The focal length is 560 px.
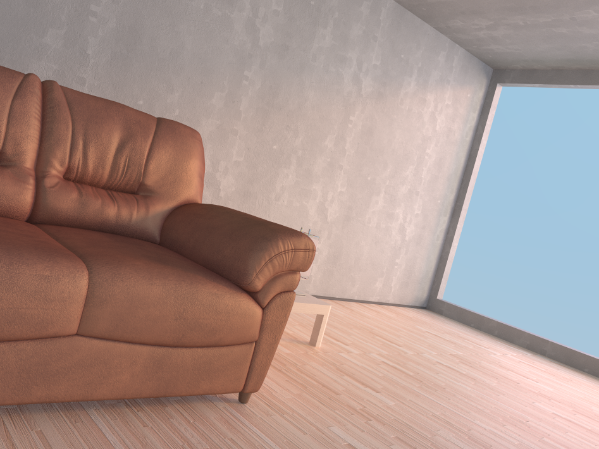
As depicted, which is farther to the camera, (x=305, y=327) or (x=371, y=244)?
(x=371, y=244)

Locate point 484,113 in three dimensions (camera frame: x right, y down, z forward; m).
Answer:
(1.82, -1.09, 5.54)

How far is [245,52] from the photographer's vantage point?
3.71 meters

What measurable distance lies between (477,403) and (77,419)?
1.98 metres

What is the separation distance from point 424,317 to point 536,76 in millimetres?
2455

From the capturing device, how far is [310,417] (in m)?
2.07

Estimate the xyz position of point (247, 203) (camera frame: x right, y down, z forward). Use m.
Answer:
(-0.37, -0.15, 3.97)

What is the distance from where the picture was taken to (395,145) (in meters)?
4.86

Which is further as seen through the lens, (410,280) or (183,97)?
(410,280)

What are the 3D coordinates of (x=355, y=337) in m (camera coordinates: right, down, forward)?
(0.35, 0.72, 3.56)

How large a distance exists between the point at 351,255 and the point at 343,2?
2.01m

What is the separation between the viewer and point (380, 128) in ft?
15.4

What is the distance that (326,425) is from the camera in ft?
6.68

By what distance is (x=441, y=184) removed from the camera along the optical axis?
5.40 m

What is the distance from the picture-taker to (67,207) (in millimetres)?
2037

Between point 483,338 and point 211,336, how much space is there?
3.58m

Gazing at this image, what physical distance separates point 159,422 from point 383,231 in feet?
11.6

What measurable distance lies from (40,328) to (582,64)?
4.81 metres

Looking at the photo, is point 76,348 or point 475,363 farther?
point 475,363

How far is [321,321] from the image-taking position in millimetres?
3075

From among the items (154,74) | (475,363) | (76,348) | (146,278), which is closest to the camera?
(76,348)

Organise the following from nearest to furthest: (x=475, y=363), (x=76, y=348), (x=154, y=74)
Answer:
(x=76, y=348), (x=154, y=74), (x=475, y=363)
